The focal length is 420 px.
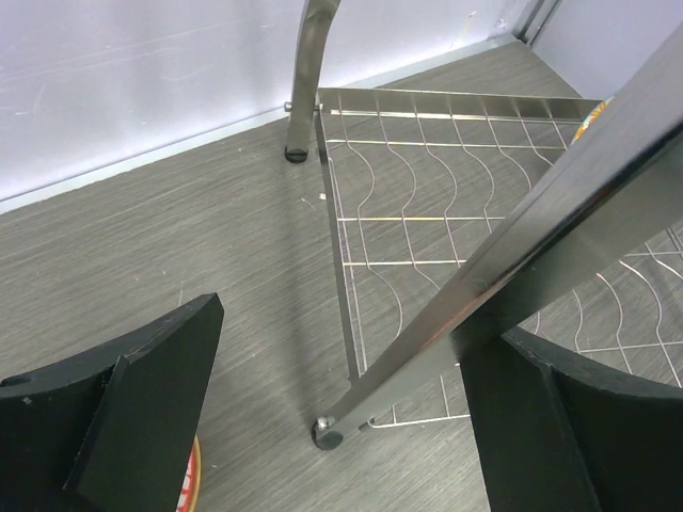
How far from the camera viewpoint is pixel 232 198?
38.5 cm

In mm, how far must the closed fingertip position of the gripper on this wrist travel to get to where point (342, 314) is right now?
189

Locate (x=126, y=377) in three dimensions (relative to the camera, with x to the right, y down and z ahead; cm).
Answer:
(-4.4, 2.4, 8.4)

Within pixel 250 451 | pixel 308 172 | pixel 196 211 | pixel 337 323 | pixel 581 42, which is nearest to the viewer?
pixel 250 451

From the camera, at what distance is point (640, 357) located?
37.4cm

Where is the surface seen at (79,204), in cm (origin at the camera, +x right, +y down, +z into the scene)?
(-22.6, -4.6, 35.8)

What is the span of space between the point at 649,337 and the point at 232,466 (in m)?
0.382

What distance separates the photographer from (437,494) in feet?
0.973

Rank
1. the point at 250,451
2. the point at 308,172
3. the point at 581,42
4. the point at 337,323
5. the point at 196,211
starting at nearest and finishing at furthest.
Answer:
the point at 250,451 → the point at 337,323 → the point at 196,211 → the point at 308,172 → the point at 581,42

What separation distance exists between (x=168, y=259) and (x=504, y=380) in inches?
12.11

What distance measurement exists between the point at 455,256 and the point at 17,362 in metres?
0.360

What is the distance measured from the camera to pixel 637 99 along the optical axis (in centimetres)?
5.3

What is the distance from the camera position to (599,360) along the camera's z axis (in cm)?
36.7

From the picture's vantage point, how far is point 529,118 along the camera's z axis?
493 millimetres

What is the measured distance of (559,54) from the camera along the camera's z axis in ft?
1.981

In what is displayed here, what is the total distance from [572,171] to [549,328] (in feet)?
1.162

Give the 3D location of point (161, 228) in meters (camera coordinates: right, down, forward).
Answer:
(-0.155, -0.025, 0.359)

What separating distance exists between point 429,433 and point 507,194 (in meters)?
0.259

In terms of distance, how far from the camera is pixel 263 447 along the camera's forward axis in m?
0.293

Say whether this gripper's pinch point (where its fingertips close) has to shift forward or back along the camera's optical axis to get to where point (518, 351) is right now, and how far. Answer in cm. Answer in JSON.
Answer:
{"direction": "back", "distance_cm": 5.4}

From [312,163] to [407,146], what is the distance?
108 mm

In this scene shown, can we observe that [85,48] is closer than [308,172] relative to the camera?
Yes

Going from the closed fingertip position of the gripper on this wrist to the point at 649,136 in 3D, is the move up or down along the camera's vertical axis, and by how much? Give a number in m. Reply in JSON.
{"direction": "up", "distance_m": 0.032}

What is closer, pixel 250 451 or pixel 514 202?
pixel 250 451

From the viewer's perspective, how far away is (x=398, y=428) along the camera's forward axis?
0.314 meters

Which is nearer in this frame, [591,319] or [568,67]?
[591,319]

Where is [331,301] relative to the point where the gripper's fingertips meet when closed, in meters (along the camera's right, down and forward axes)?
(-0.006, 0.020, 0.204)
